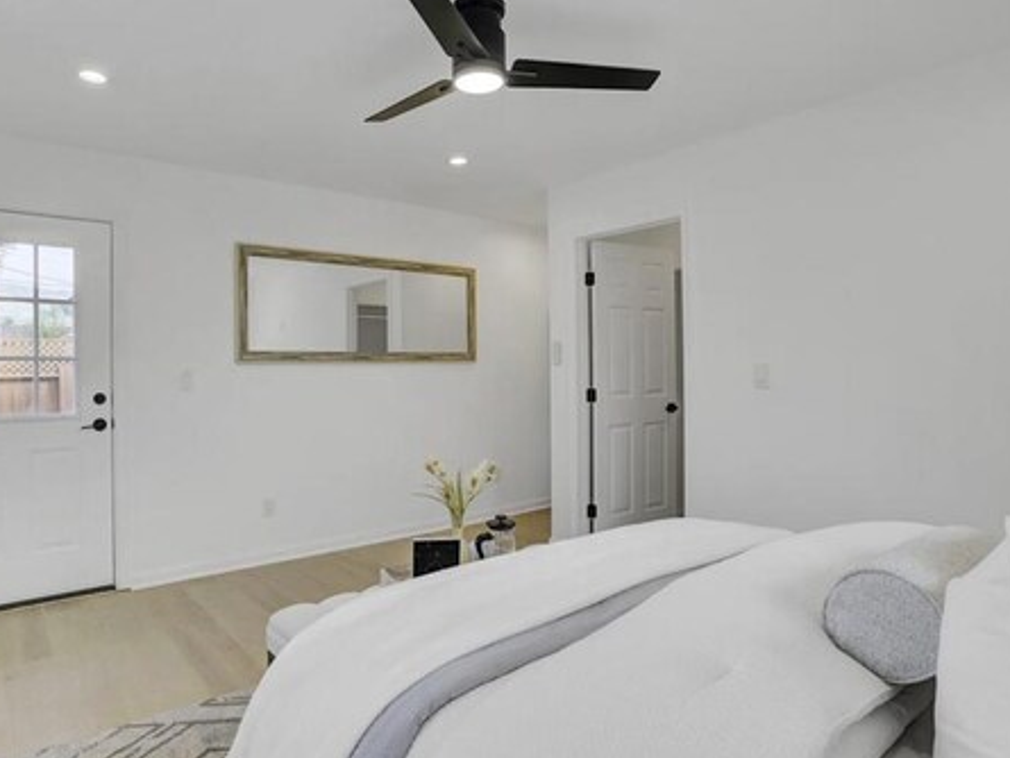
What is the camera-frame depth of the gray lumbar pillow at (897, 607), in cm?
96.5
